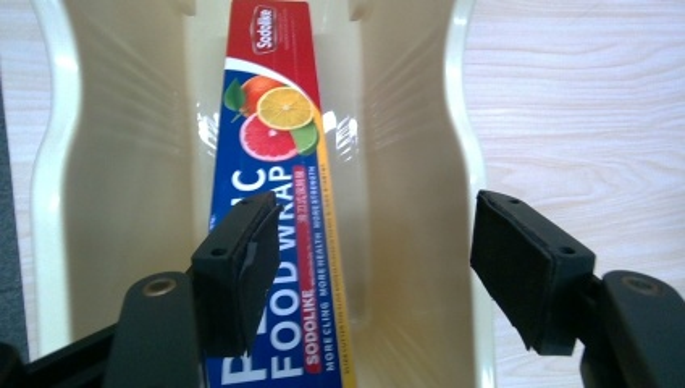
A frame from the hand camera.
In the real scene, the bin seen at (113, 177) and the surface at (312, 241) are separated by 9 cm, point to point.
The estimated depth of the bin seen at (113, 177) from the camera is 16 cm.
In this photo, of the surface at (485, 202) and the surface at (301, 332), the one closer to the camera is the surface at (485, 202).
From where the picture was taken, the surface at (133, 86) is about 18 cm away.
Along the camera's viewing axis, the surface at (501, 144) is 31 cm out.
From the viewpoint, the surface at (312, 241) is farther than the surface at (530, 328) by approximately 7 cm.
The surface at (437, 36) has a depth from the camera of 16 cm.
